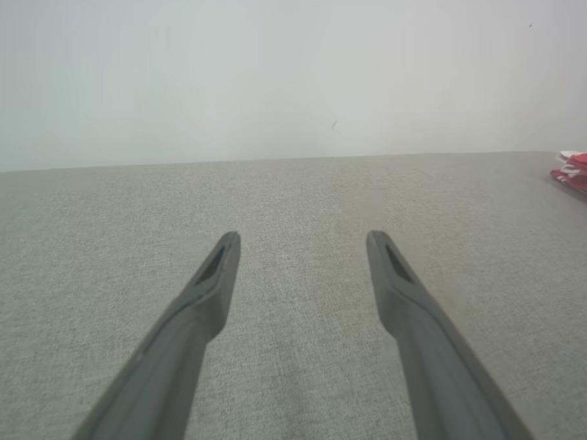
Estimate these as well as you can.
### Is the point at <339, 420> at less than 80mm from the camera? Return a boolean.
false

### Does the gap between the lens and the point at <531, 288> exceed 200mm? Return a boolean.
true

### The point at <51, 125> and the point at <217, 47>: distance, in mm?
~279mm

